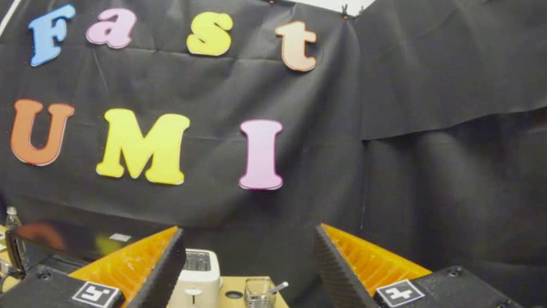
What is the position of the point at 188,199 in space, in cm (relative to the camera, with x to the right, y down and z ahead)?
(-33.2, 21.0, 96.3)

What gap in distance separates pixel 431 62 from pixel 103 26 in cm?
140.9

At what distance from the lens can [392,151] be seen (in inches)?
37.75

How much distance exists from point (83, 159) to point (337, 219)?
1123mm

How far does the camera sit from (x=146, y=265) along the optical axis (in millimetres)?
102

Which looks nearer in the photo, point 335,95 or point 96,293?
point 96,293

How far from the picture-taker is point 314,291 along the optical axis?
1064mm

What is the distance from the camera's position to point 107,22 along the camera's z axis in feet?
2.830

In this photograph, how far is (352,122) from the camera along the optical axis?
3.831ft

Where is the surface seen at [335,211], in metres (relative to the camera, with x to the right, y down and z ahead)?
(0.281, 0.292, 1.099)

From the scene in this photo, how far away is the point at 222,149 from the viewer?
1.020 meters

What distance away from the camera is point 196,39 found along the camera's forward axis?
3.352 ft

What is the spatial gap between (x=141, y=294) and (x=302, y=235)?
1.064m

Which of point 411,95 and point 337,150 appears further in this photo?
point 337,150

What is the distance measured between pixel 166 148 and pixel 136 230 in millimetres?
406

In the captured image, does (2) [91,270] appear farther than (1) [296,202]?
No

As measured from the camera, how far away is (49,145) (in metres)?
0.785

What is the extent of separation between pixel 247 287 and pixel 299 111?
0.808 m

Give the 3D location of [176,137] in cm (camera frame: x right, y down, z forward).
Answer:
(-39.1, -7.1, 97.8)

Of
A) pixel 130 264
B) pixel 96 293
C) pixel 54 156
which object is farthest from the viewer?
pixel 54 156

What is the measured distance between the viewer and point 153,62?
3.151 ft

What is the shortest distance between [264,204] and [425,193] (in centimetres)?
62.9

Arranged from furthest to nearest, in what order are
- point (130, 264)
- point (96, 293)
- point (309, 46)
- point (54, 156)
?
point (309, 46) → point (54, 156) → point (130, 264) → point (96, 293)
